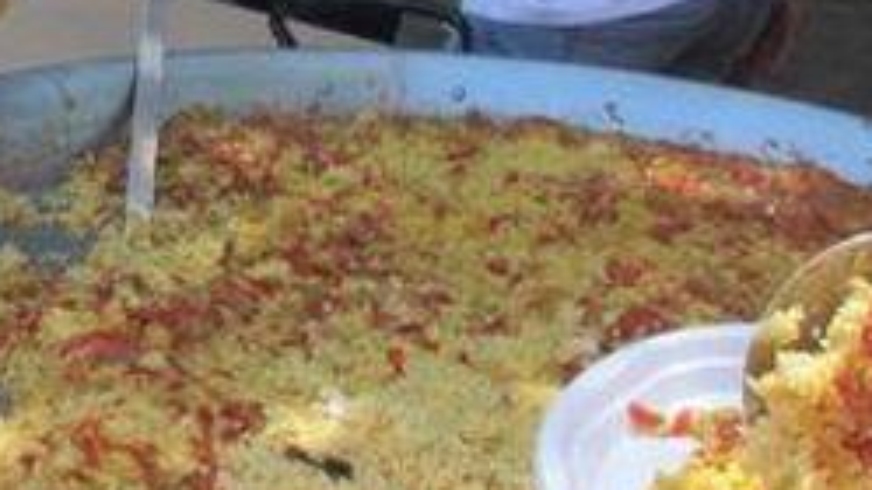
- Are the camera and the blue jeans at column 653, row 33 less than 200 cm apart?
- nope
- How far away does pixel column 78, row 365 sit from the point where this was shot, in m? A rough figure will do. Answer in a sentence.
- Seen from the camera, pixel column 78, row 365 lies at a depth of 2.35 m.
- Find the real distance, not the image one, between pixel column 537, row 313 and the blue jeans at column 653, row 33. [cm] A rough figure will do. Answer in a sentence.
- The blue jeans at column 653, row 33 lies at a distance from pixel column 537, row 313 of about 65 cm.
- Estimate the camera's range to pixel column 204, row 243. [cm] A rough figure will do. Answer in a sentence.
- Along the camera's viewing axis, pixel column 204, row 243 is 255 cm out.
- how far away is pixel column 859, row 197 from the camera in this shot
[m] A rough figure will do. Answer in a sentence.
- Relative to the camera, pixel column 859, row 197 sits at a depth of 2.61 m.
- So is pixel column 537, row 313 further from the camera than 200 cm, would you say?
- yep
